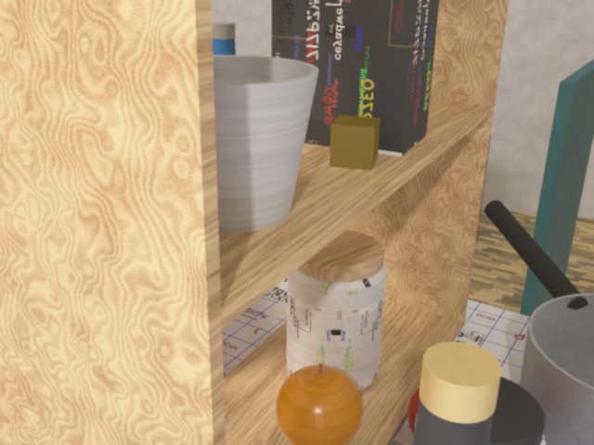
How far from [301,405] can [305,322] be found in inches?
3.43

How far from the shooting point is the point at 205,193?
0.757 ft

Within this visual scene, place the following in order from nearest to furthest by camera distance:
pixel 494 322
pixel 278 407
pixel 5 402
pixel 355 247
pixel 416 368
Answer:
pixel 5 402, pixel 278 407, pixel 355 247, pixel 416 368, pixel 494 322

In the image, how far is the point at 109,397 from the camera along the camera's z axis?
29.9 centimetres

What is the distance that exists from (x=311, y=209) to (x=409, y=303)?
404 millimetres

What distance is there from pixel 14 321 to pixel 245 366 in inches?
13.06

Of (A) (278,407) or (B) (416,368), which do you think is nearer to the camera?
(A) (278,407)

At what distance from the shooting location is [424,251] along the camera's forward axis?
0.70 metres

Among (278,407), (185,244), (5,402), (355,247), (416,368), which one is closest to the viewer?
(185,244)

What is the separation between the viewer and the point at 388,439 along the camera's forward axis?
1.748 ft

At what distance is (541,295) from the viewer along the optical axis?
1.90m

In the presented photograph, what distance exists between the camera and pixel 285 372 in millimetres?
616

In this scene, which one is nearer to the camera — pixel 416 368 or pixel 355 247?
pixel 355 247

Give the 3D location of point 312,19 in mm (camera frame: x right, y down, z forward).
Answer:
(11, -141, 448)

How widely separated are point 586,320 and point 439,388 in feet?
1.35

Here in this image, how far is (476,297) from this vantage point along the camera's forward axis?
2.38m

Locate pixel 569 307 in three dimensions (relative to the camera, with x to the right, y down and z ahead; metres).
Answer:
(0.248, 0.077, 0.589)

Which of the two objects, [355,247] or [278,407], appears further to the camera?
[355,247]

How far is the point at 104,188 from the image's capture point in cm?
25.4

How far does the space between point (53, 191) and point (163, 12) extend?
0.10 meters

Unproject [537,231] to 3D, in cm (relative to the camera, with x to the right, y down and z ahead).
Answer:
(65.6, 2.4, 175.9)

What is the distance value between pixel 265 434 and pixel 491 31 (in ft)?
1.35

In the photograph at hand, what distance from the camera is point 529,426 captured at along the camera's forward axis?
1.209ft
